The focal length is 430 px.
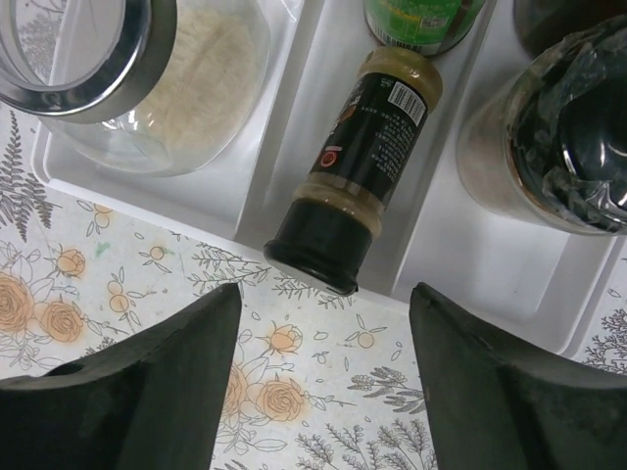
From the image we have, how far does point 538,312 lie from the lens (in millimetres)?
218

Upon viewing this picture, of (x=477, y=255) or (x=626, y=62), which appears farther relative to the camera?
(x=477, y=255)

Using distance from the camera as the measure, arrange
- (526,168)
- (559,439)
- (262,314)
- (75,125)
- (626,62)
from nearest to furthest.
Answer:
(559,439), (626,62), (526,168), (75,125), (262,314)

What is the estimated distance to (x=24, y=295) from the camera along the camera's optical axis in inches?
10.67

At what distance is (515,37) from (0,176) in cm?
30.3

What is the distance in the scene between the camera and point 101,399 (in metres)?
0.061

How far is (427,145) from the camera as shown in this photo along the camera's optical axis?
0.716 ft

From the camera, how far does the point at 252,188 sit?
8.87 inches

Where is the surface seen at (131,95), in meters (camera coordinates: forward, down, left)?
(0.136, -0.044, 0.058)

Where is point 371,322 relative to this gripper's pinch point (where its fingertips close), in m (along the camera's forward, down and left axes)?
(0.088, 0.029, -0.029)

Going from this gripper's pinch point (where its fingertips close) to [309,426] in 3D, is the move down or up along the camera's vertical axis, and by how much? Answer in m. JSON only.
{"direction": "down", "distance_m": 0.095}

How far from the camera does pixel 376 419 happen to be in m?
0.245

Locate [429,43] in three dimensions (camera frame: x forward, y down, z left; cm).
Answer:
(17.9, -8.2, -5.0)

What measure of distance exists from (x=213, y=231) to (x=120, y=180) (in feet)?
0.255

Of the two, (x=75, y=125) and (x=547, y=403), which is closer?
(x=547, y=403)

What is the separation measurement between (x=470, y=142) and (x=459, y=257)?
6.3 cm

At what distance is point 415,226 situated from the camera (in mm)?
220

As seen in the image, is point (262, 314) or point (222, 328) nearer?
point (222, 328)

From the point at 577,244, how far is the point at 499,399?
0.169 metres

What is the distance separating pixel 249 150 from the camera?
0.766 ft

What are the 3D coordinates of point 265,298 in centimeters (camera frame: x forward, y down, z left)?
(24.5, 3.7, 2.7)

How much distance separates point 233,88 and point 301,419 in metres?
0.191

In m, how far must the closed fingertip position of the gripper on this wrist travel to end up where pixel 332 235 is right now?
0.025

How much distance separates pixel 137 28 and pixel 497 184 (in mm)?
134

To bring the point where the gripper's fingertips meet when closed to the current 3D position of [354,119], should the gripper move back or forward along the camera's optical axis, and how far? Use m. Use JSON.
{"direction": "forward", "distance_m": 0.027}

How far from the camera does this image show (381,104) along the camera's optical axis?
0.572 feet

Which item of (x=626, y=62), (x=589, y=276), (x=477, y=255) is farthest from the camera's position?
(x=477, y=255)
